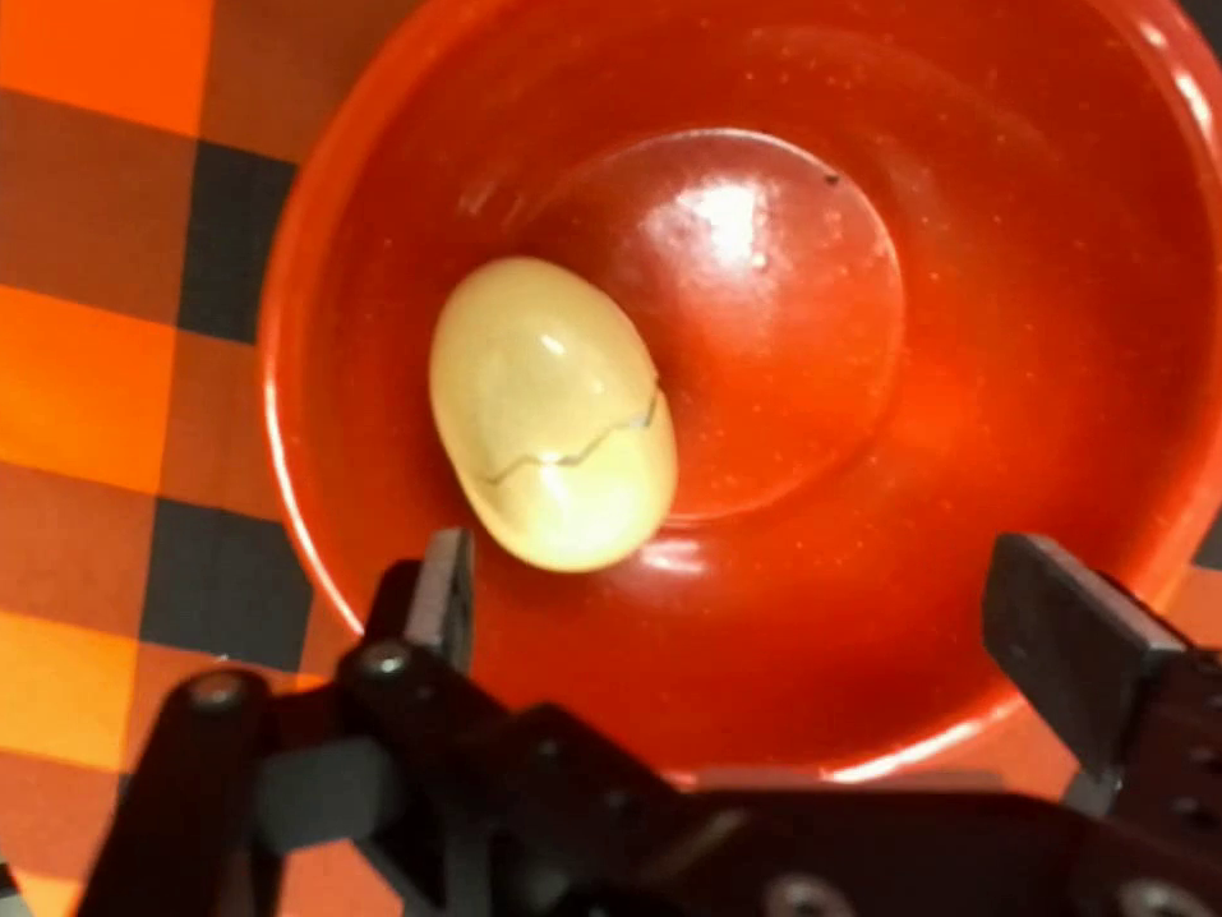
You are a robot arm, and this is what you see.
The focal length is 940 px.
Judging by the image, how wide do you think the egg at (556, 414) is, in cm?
4.3 cm
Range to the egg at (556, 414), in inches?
6.7 in
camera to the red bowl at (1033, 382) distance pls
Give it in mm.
190 mm
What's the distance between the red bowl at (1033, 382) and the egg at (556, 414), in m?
0.099 m
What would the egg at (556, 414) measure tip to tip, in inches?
2.5 in
